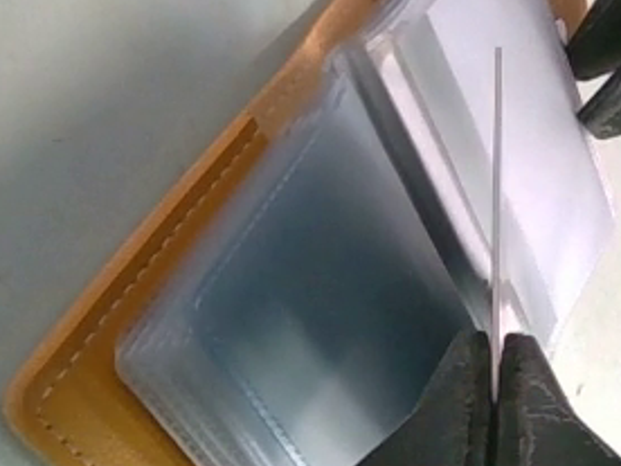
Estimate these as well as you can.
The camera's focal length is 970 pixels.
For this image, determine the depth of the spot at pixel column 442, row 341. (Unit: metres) 0.186 metres.
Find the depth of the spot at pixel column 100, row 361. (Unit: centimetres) 13.4 centimetres.
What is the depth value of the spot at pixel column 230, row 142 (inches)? 6.0 inches.
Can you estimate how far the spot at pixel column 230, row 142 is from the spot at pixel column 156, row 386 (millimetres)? 39 millimetres.
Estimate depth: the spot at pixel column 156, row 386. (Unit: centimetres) 13.4 centimetres.
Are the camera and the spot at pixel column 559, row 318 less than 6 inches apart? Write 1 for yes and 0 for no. 0
